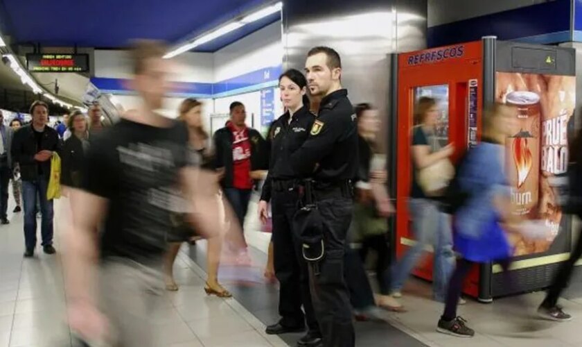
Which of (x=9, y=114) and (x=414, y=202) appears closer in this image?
(x=414, y=202)

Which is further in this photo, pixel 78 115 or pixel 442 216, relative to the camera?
pixel 78 115

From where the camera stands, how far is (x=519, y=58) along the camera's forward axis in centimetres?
425

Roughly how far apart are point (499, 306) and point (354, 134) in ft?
6.89

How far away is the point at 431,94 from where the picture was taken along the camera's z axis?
189 inches

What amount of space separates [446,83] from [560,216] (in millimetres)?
1384

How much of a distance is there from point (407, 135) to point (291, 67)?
1282 millimetres

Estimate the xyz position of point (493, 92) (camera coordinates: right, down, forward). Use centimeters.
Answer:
(142, -57, 413)

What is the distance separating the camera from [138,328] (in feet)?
6.63

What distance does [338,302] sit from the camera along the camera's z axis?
2.89 metres

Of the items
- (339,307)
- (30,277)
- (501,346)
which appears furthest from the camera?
(30,277)

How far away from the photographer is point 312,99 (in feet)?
11.1

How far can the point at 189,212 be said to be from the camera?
224 cm

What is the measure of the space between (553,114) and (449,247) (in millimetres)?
1373

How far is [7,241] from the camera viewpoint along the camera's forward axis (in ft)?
22.5

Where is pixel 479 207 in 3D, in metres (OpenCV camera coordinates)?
(1.09, 0.19, 3.41)

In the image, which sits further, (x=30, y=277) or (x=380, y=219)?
(x=30, y=277)

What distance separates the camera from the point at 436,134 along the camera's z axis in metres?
4.77

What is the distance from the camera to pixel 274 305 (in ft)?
14.0

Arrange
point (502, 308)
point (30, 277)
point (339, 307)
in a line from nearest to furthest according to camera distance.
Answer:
point (339, 307) < point (502, 308) < point (30, 277)

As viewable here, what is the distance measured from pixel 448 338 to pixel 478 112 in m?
1.63

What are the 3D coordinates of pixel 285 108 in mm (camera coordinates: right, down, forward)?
(-33, -417, 3785)

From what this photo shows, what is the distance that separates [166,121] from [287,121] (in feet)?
5.76
